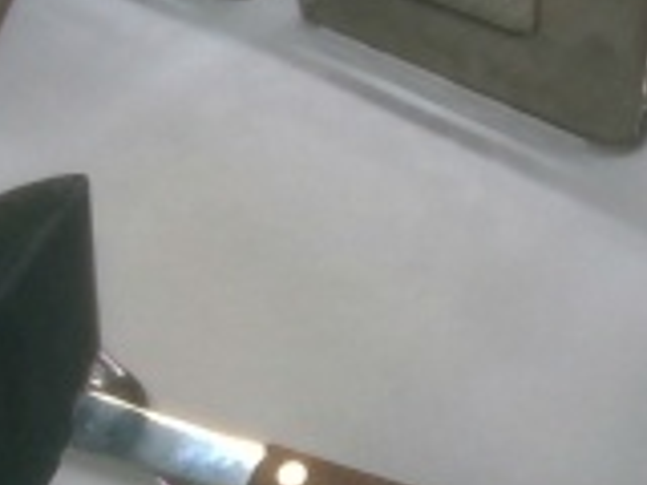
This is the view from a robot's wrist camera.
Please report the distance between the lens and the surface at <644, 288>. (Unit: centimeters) 23.9 cm.
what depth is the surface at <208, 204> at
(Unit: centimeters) 28.2 cm.
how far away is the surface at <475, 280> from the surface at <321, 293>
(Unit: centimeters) 4.3 cm.
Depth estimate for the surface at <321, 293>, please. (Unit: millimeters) 252 mm.
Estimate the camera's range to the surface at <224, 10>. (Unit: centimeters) 36.5 cm.
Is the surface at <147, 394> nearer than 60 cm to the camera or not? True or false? True.
